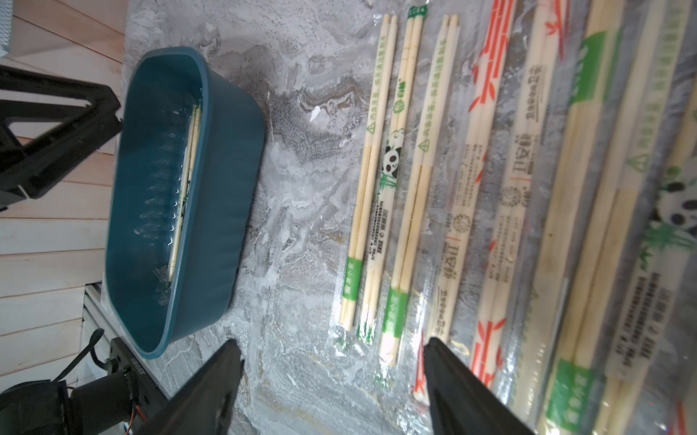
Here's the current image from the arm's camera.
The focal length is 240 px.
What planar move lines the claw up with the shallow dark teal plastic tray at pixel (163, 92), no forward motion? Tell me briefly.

Correction is 18.5 centimetres to the left and 8.0 centimetres up.

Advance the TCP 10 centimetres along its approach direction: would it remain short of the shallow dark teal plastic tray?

yes

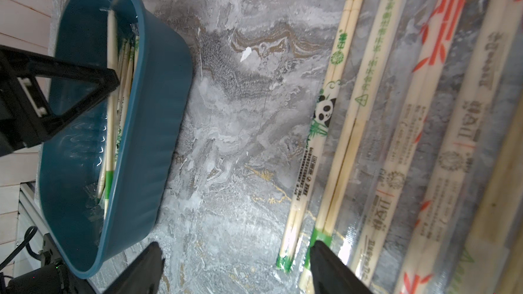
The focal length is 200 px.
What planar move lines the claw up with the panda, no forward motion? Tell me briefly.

Correction is 5.6 centimetres to the right and 4.8 centimetres up.

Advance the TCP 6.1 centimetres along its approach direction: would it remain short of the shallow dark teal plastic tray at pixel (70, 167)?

yes

